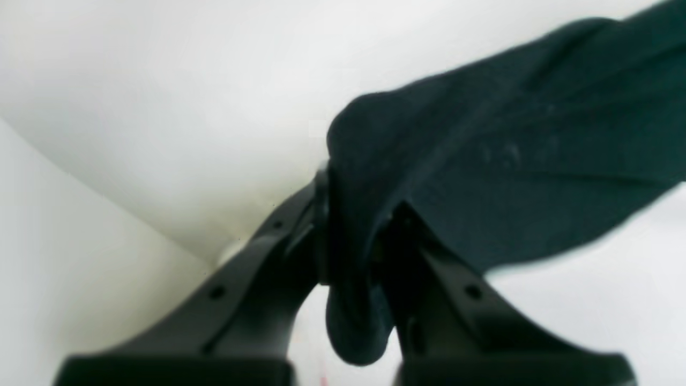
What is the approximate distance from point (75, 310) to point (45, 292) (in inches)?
2.22

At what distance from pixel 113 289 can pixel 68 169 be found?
22.8 centimetres

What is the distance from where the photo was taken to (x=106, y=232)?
0.542 metres

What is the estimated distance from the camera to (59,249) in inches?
18.05

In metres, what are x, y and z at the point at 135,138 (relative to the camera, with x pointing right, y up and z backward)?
(-0.343, 0.094, -0.466)

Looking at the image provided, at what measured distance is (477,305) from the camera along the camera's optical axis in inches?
2.40

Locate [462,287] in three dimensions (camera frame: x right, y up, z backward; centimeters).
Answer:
(2.6, -2.1, -6.6)

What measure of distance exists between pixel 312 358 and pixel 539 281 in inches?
14.91

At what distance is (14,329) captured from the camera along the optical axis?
0.381 meters

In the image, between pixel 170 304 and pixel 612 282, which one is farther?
pixel 170 304

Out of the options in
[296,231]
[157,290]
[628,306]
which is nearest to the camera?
[296,231]

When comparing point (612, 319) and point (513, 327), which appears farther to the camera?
point (612, 319)

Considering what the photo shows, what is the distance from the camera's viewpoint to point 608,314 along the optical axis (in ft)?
1.336

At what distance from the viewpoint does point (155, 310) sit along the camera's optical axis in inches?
23.40

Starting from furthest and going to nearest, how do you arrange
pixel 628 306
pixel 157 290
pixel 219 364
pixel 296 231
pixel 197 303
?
pixel 157 290 → pixel 628 306 → pixel 296 231 → pixel 197 303 → pixel 219 364

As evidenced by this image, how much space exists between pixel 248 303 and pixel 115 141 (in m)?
0.547

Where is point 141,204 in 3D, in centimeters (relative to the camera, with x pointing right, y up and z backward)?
(-42.1, -1.7, -58.8)

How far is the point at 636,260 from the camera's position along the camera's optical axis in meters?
0.415

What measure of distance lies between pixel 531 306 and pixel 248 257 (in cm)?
48.7

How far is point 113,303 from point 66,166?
25.3 cm

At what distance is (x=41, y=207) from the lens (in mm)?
447

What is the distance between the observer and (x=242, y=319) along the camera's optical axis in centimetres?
6.1

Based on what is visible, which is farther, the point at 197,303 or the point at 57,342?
the point at 57,342
